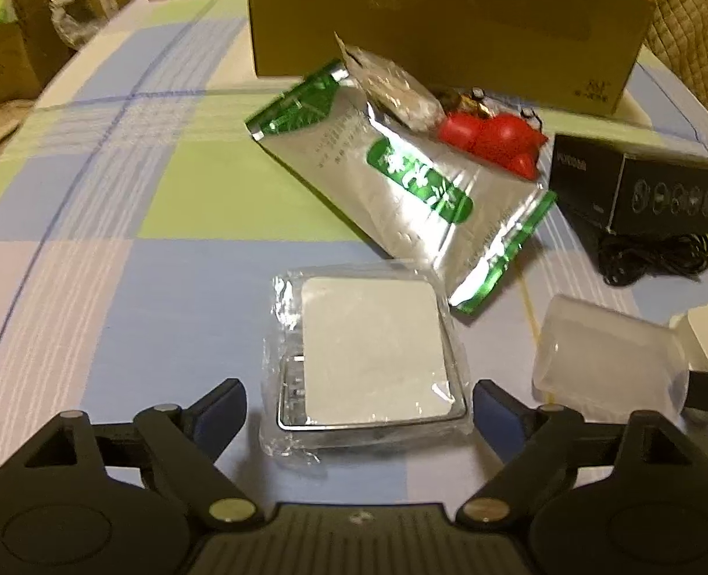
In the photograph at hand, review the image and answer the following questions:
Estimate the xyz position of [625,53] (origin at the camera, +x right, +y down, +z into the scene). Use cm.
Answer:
(23.0, -19.9, 27.6)

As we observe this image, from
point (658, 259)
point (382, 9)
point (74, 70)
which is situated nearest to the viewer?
point (658, 259)

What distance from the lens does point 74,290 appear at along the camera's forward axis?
20.2 centimetres

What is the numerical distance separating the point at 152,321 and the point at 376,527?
0.566 ft

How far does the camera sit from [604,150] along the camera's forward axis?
0.20 m

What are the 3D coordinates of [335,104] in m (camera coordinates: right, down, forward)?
(-0.011, -0.107, 0.239)

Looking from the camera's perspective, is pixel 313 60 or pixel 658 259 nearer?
pixel 658 259

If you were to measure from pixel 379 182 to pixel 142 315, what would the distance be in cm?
13.6

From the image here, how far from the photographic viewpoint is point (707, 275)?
22.8cm

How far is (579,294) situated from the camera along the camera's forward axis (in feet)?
0.71

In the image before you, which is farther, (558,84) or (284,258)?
(558,84)

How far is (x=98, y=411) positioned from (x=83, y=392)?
1.4cm

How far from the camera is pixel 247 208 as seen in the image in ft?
0.79

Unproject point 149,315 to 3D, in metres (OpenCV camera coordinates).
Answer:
(-0.101, 0.014, 0.197)

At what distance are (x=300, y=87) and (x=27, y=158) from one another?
237 mm

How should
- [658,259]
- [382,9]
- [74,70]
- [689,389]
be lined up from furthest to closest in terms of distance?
1. [74,70]
2. [382,9]
3. [658,259]
4. [689,389]

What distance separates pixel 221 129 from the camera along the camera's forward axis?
28.9 cm

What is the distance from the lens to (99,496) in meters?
0.06

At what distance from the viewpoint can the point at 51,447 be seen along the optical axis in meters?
0.07

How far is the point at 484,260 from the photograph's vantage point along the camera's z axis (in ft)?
0.65

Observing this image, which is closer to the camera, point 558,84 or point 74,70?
point 558,84

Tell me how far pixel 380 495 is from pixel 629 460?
108 mm

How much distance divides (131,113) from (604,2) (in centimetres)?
39.2
